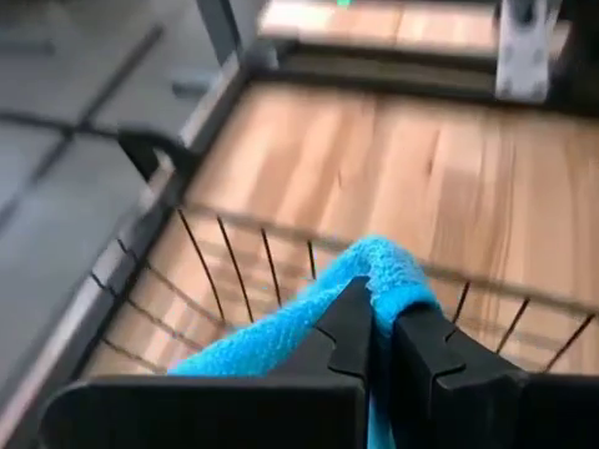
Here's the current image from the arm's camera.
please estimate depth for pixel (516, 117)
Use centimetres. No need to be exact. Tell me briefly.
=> 40 centimeters, roughly.
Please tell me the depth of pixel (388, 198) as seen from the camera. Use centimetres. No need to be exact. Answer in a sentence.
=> Pixel (388, 198) sits about 38 centimeters away.
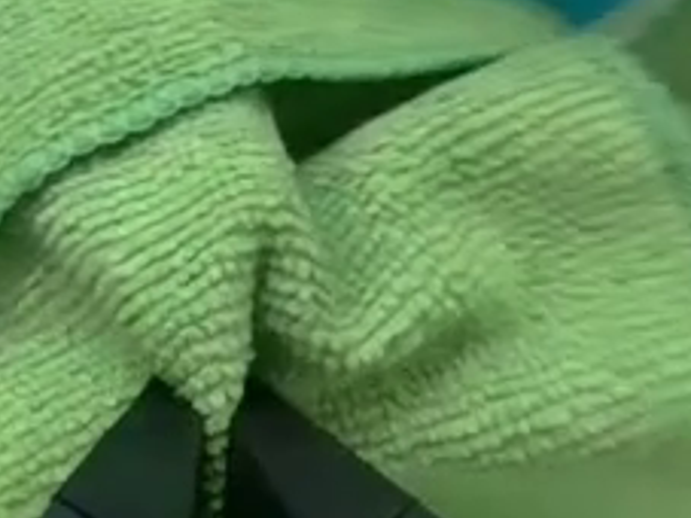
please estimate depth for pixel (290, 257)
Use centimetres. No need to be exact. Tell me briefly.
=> 11 centimeters, roughly.
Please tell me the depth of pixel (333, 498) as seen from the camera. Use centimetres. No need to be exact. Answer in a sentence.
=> Pixel (333, 498) sits about 8 centimeters away.
